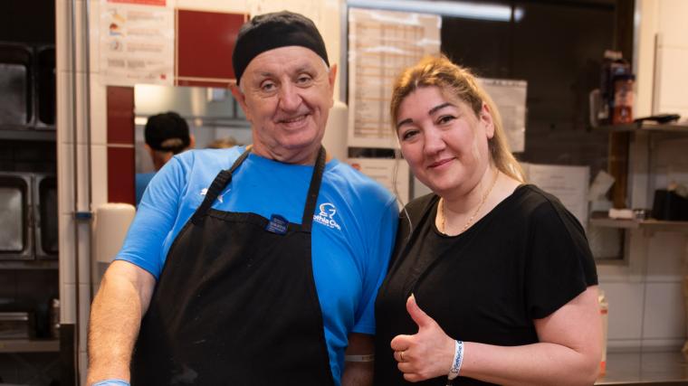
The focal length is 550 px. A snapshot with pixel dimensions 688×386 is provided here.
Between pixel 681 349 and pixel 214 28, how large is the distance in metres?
2.61

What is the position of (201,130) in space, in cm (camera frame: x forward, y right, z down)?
(222, -58, -25)

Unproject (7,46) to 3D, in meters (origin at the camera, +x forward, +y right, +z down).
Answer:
(2.70, -1.65, -0.72)

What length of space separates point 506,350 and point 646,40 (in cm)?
209

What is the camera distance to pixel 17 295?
311 cm

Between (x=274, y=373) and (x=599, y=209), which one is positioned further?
(x=599, y=209)

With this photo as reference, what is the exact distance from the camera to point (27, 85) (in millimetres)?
2709

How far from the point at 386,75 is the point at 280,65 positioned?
1.13 metres

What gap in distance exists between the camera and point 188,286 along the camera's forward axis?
1262mm

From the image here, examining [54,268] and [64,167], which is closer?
[64,167]

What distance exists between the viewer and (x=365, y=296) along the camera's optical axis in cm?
139

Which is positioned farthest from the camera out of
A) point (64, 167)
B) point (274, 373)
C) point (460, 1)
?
point (460, 1)

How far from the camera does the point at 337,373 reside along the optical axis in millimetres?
1328

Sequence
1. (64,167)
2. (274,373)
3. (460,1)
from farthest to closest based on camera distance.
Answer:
(460,1) > (64,167) > (274,373)

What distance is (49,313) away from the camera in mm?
2684

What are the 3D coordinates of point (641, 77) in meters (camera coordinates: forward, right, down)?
(2.56, 1.38, -0.54)

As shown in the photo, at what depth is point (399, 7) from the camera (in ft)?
7.98

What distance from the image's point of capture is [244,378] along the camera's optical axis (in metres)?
1.21

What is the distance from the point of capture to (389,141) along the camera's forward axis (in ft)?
7.77

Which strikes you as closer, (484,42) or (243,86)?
(243,86)

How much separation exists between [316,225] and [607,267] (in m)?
1.84

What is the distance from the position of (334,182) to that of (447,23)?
4.63 feet

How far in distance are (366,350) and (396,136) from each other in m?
0.55
